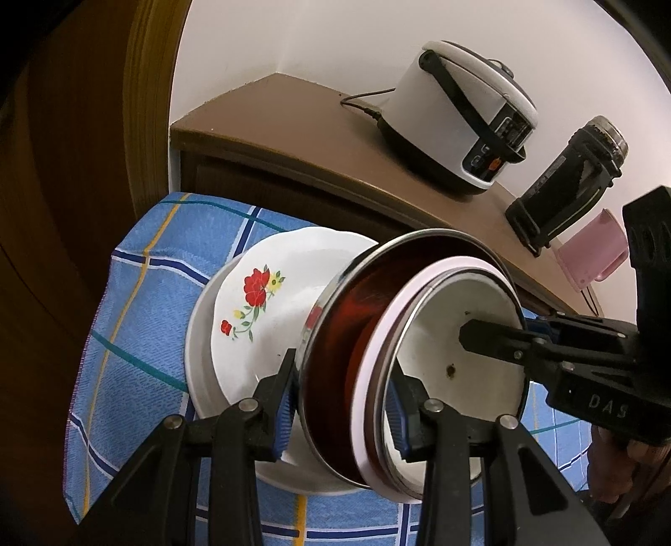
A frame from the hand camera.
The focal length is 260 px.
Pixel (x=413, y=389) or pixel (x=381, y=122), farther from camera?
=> pixel (x=381, y=122)
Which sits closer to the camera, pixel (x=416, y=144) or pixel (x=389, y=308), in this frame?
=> Pixel (x=389, y=308).
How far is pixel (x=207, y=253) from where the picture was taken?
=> Roughly 186 millimetres.
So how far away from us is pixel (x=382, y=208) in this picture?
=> 277 millimetres or so.
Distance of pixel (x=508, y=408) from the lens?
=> Somewhere near 109 millimetres.
